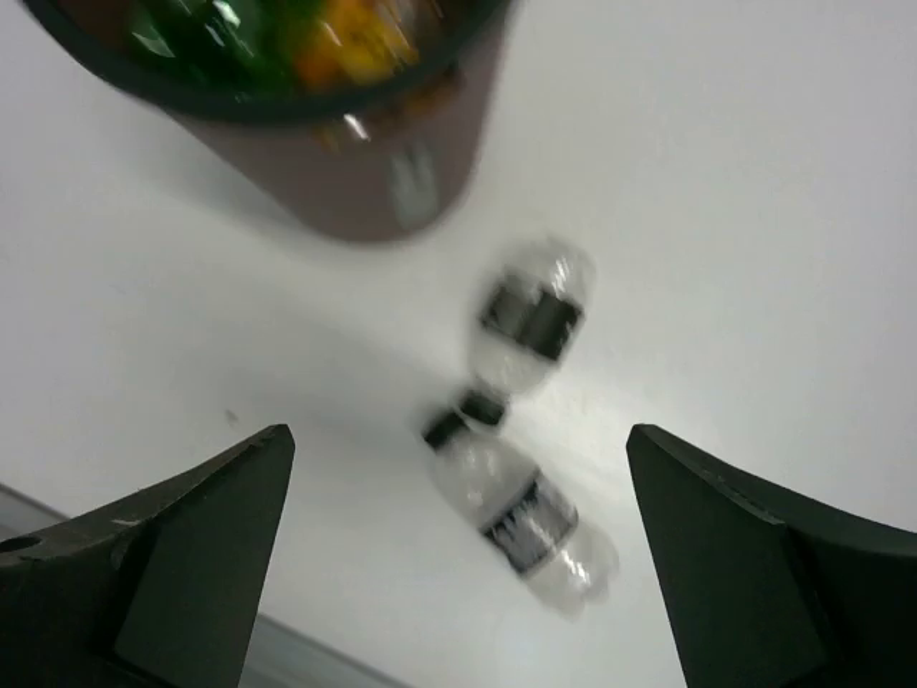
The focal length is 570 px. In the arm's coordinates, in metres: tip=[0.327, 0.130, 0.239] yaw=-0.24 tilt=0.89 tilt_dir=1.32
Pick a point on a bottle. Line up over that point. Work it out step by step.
Bottle: pixel (492, 483)
Going straight down, the gripper lands at: (458, 399)
Gap right in the image ≈ 0.020 m
Gap up in the image ≈ -0.053 m
Image right, in the arm's axes = (cos(yaw), sin(yaw)) = (cos(-0.24), sin(-0.24)) = (0.971, -0.238)
Image up, in the arm's axes = (-sin(yaw), cos(yaw)) = (0.238, 0.971)
Move = gap right * image right + gap up * image up = 0.020 * (0.971, -0.238) + (-0.053) * (0.238, 0.971) = (0.007, -0.056) m
Goal = tip + move = (0.327, 0.130) + (0.007, -0.056) = (0.334, 0.074) m
Length of the move = sqrt(0.007^2 + (-0.056)^2) = 0.056 m
Lined up before moving (within 0.02 m)? 0.056 >= 0.02, so no
